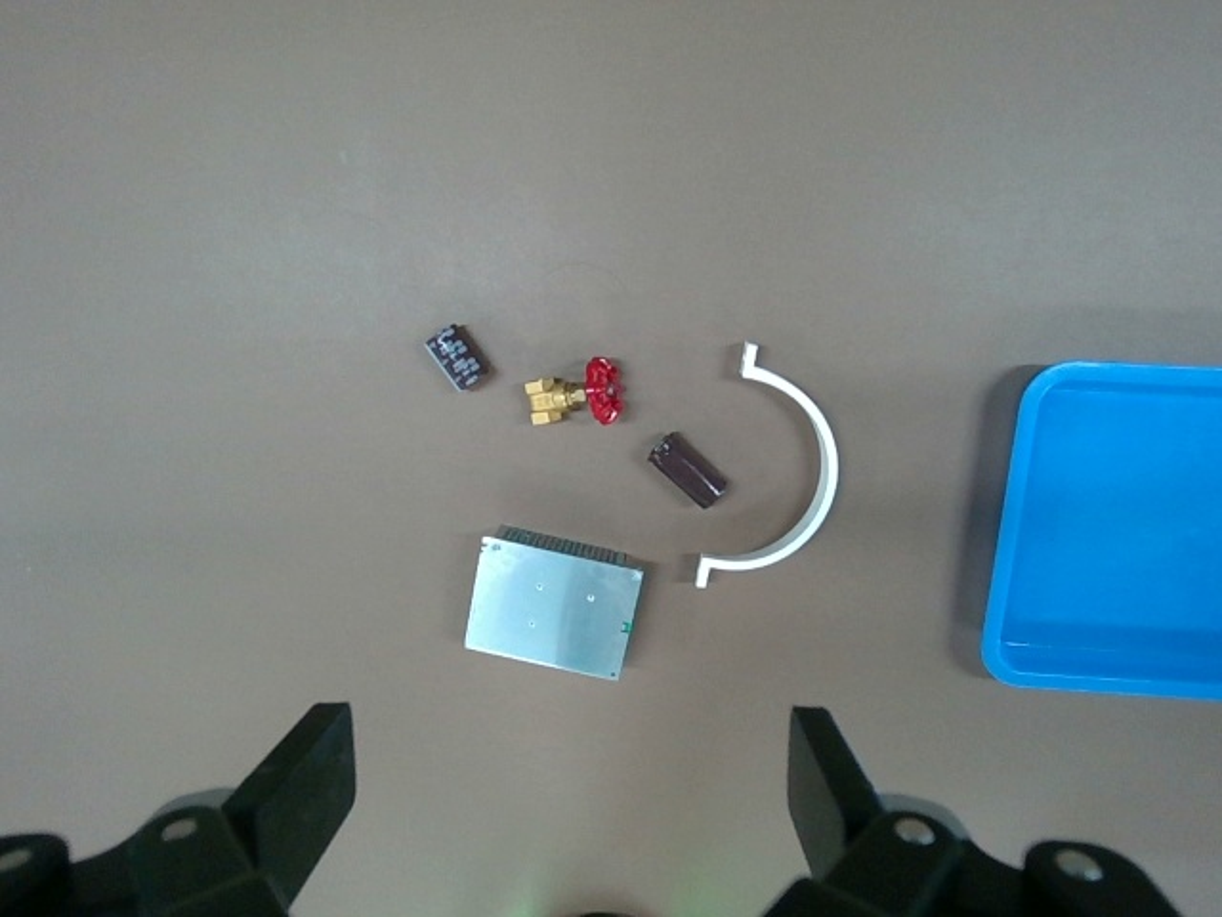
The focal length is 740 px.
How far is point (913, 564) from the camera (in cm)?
61.1
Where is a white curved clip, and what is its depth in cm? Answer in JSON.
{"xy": [774, 553], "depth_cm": 59.1}
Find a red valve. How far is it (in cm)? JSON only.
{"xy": [604, 386], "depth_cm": 55.2}
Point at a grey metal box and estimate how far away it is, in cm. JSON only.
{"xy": [554, 600], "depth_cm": 59.2}
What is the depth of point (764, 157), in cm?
55.4
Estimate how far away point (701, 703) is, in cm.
64.4
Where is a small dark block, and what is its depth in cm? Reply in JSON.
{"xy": [673, 457], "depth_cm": 57.8}
